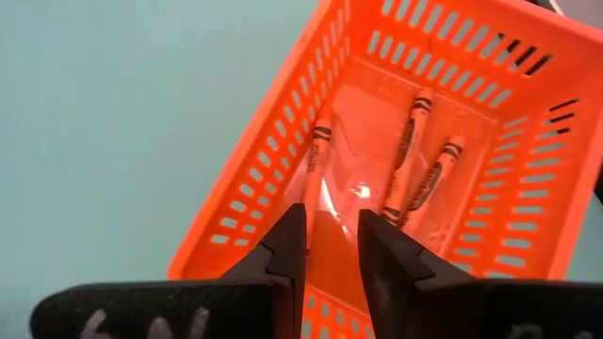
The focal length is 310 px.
- Considering only up and down in the image, which one takes the gripper toward the orange crayon at (421,104)?
Options: down | up
- up
- What displacement of the orange crayon at (421,104), in camera-frame left/right, up/down and forward/back, would make it coincide with the orange bin at (505,57)?
Options: right 30 mm; up 16 mm; back 23 mm | left 30 mm; up 16 mm; back 23 mm
- right 30 mm; up 16 mm; back 23 mm
